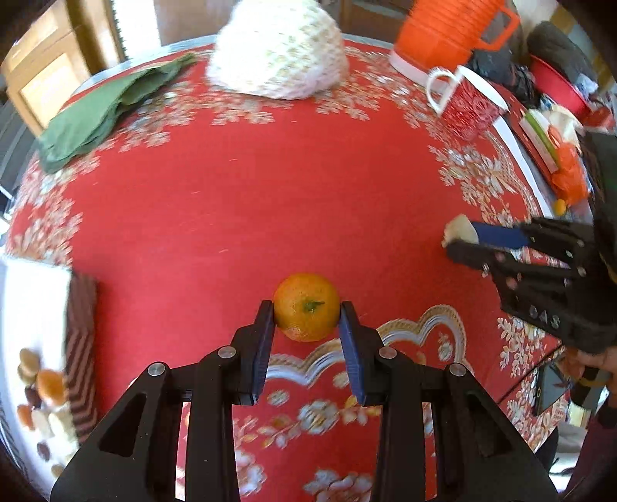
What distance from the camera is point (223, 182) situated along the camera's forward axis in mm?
179

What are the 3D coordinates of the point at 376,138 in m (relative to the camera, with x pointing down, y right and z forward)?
(-0.118, 0.074, 0.219)

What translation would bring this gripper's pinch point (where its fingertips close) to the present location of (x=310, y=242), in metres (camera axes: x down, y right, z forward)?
(-0.042, 0.004, 0.042)

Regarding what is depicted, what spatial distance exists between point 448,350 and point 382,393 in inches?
5.45

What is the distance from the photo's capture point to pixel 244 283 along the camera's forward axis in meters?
0.16

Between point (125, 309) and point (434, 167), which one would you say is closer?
point (125, 309)

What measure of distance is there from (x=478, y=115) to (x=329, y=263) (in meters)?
0.27

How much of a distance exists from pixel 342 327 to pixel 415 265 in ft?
0.35

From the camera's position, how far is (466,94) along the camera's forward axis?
19.0cm

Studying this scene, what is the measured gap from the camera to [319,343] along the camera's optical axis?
15.1 centimetres

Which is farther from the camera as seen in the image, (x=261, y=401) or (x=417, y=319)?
(x=417, y=319)

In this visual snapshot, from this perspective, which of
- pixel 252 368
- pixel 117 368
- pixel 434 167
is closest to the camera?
pixel 252 368

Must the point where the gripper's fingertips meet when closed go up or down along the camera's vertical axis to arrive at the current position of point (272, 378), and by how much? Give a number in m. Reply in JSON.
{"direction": "down", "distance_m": 0.047}

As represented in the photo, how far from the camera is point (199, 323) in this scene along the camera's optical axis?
14.4cm

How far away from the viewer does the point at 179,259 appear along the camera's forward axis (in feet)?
0.51

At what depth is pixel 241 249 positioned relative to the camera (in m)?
0.16

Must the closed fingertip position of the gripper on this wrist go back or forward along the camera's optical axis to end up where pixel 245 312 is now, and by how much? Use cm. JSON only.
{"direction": "forward", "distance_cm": 2.0}

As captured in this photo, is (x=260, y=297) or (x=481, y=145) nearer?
(x=260, y=297)

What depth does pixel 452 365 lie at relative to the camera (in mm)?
66

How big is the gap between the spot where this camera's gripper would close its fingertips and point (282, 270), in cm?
4.2

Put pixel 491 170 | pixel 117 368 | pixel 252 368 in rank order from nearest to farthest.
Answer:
pixel 252 368, pixel 117 368, pixel 491 170

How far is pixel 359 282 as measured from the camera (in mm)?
168

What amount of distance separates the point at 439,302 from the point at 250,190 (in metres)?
0.18

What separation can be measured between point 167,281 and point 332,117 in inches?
8.55

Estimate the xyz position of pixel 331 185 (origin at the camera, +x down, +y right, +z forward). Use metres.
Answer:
(-0.055, 0.022, 0.191)

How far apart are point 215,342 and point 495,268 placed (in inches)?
7.44

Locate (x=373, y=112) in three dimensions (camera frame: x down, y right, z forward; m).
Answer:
(-0.162, 0.080, 0.235)
